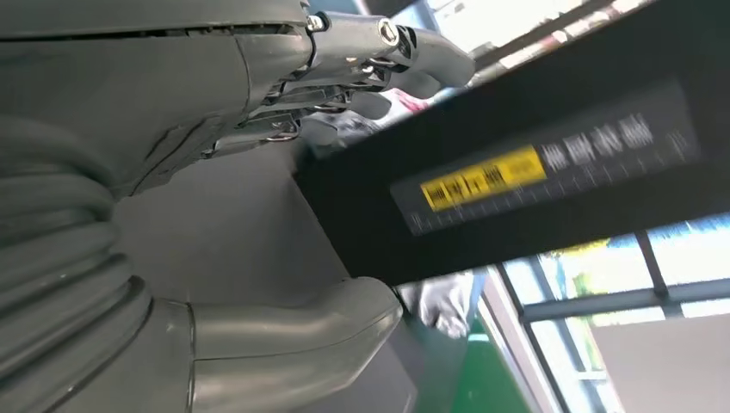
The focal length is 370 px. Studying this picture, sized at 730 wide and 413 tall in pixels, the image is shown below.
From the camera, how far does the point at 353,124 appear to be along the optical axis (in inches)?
14.23
